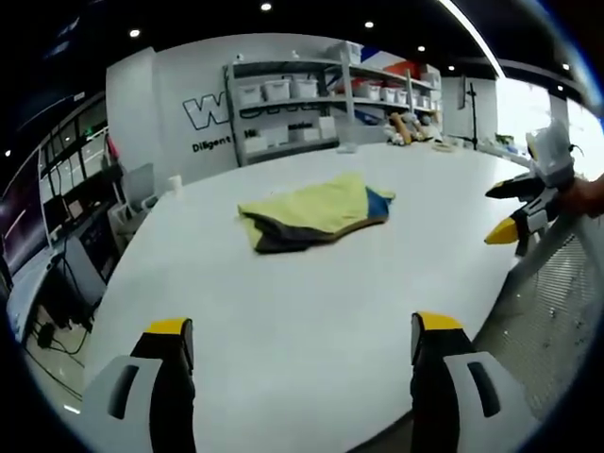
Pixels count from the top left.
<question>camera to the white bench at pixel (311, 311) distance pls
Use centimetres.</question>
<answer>21.8 centimetres, roughly.</answer>
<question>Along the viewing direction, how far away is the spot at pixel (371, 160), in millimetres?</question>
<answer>That's 858 millimetres.</answer>
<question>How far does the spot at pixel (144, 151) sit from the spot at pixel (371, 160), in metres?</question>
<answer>I get 2.593 metres.</answer>
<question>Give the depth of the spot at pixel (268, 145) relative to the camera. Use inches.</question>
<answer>Estimated at 89.6 inches.</answer>
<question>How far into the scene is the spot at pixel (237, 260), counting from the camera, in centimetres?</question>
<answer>It's about 32.1 centimetres away.</answer>
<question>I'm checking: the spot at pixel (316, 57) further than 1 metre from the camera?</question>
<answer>Yes</answer>
